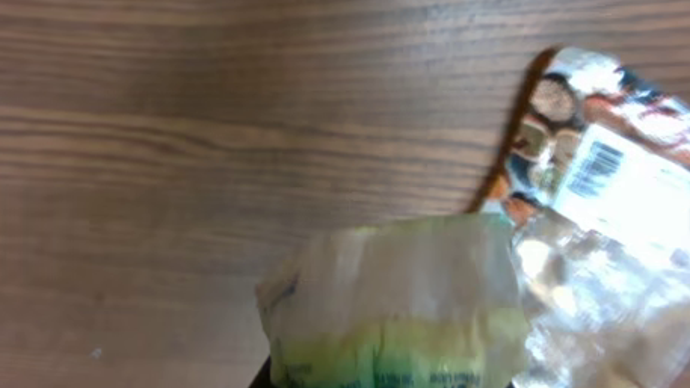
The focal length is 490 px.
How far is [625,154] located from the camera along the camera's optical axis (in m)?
0.19

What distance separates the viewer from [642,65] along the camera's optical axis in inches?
8.17

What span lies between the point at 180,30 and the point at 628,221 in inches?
8.16

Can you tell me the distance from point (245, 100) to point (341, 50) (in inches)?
1.94

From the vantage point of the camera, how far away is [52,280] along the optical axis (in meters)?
0.26

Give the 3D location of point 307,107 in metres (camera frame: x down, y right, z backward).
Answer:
(-0.039, -0.017, -0.224)

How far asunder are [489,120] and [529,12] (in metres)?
0.05

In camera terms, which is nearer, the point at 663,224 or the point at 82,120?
the point at 663,224

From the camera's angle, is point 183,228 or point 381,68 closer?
point 381,68

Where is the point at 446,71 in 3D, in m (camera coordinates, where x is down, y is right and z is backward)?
(-0.055, 0.045, -0.214)

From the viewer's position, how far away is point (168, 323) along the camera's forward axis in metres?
0.27

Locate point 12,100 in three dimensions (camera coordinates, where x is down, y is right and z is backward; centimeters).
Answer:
(-4.3, -15.0, -23.0)

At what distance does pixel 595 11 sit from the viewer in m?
0.20

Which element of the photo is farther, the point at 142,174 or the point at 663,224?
the point at 142,174

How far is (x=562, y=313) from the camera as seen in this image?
22.4 centimetres

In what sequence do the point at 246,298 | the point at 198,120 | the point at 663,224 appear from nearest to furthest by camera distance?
the point at 663,224 < the point at 198,120 < the point at 246,298

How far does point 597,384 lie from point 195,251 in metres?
0.20

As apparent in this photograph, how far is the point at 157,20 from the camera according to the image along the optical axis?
21.4cm

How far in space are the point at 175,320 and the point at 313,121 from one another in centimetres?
13.1

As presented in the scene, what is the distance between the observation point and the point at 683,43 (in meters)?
0.20

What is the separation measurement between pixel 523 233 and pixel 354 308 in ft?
0.54

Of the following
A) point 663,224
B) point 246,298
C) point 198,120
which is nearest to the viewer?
point 663,224

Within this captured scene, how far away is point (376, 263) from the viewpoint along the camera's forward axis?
0.07 m
